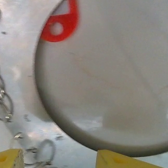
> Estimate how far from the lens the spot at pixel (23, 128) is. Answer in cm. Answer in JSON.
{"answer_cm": 11.8}
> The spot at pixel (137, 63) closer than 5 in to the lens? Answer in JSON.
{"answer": true}
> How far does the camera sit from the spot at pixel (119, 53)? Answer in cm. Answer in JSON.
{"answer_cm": 9.7}
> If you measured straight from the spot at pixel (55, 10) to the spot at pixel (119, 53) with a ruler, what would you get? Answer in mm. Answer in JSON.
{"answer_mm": 36}
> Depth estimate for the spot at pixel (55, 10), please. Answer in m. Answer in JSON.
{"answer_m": 0.094}
